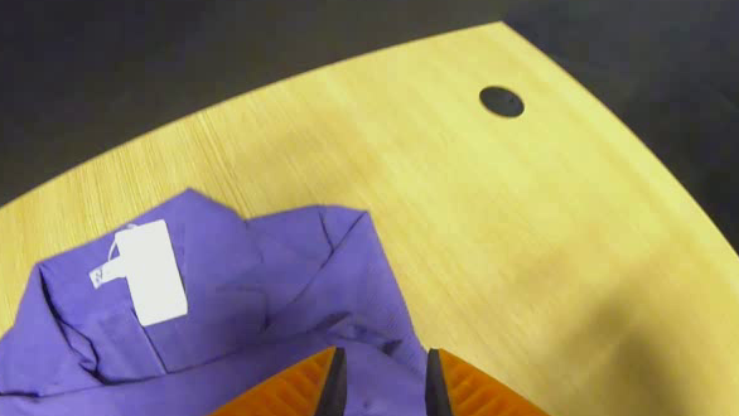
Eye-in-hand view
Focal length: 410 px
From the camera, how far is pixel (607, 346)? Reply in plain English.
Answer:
I'd say 303 mm.
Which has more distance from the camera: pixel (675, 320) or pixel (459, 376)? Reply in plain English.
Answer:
I think pixel (675, 320).
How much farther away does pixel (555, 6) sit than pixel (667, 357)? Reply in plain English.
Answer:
Just about 165 mm.
